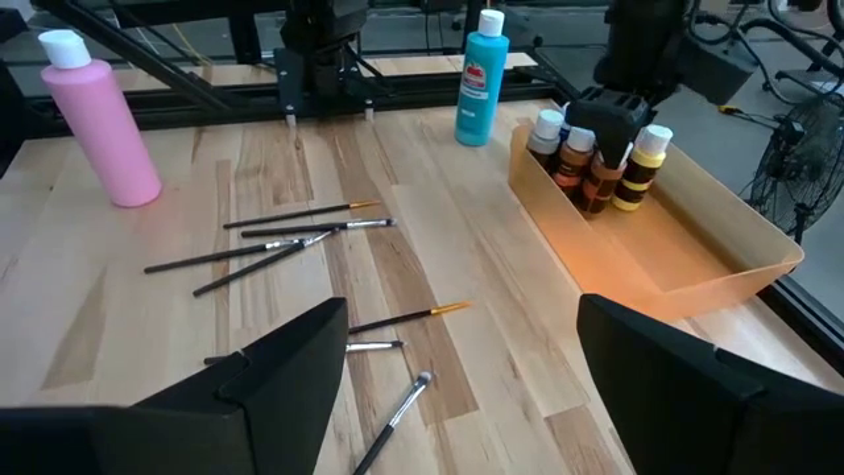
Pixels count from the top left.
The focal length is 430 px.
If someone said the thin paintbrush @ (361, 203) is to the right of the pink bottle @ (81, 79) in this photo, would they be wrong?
No.
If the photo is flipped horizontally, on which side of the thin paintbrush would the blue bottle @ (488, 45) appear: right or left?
Left.
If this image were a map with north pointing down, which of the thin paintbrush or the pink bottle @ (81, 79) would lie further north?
The thin paintbrush.
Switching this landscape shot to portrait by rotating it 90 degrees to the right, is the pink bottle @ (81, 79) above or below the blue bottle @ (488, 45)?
Above.
